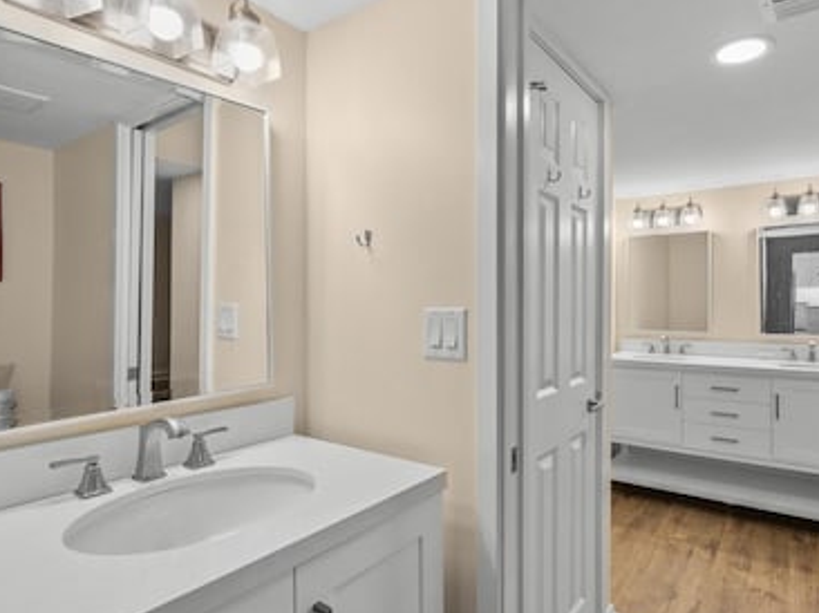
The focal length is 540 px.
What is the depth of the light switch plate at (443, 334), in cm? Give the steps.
Opposite edges: (445, 306), (445, 360)
Actual size ≈ 13.3 cm
Apparent size = 360 - 306 = 54 px
Depth = focal length · actual size / apparent size = 540 · 13.3 / 54 = 133.0 cm
